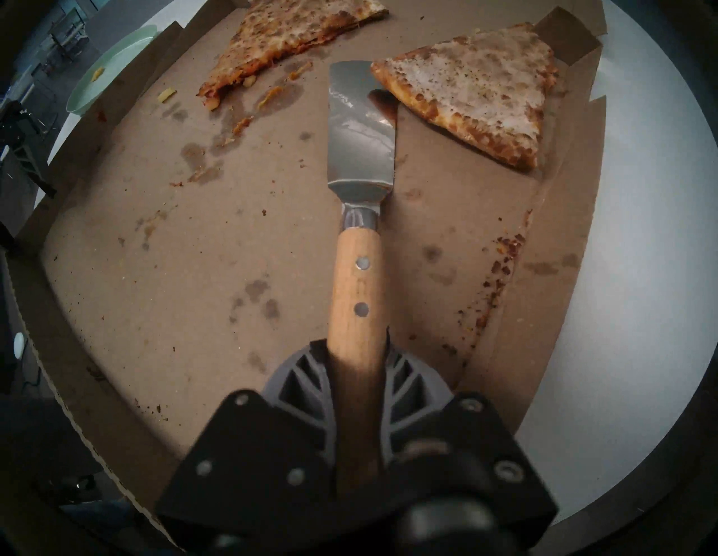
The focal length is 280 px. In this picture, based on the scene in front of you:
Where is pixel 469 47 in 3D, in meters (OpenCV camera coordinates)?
(0.091, -0.179, 0.188)

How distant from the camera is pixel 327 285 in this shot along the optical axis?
0.161 m

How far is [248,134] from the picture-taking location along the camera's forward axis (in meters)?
0.208

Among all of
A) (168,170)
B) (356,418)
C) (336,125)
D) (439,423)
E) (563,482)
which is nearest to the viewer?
(439,423)

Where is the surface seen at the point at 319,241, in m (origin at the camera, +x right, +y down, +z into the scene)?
(-0.023, -0.019, 0.171)

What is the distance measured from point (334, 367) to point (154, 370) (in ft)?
0.481

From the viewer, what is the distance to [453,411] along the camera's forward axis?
0.228 feet

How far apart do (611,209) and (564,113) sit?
78 millimetres

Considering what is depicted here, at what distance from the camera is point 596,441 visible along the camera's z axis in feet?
0.378

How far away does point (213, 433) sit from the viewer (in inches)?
2.44

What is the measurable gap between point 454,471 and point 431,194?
151 millimetres

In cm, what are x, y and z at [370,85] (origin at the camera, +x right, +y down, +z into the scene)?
(1.1, -13.3, 18.3)

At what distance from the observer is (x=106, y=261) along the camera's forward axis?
7.74 inches

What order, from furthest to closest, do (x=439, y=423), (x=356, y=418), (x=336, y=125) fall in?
1. (x=336, y=125)
2. (x=356, y=418)
3. (x=439, y=423)

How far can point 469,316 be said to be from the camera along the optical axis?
0.471 feet

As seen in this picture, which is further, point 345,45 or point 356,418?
point 345,45

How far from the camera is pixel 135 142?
0.237 meters

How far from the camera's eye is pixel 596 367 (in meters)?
0.127

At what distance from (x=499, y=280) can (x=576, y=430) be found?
0.092m

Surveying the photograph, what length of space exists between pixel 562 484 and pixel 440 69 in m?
0.274

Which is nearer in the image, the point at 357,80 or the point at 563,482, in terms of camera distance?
the point at 563,482

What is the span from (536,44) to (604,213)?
16.2 centimetres
